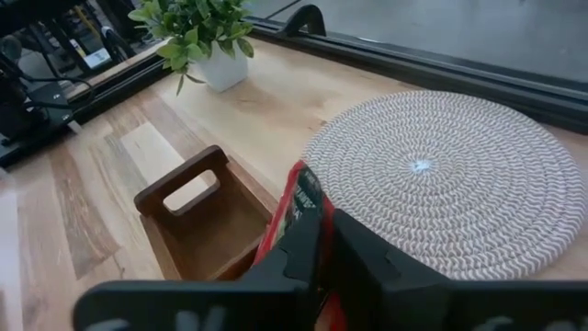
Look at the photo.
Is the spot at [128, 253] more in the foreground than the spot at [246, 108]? yep
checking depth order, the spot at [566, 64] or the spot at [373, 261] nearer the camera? the spot at [373, 261]
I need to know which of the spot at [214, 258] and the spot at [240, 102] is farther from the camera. the spot at [240, 102]
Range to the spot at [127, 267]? about 24.3 centimetres
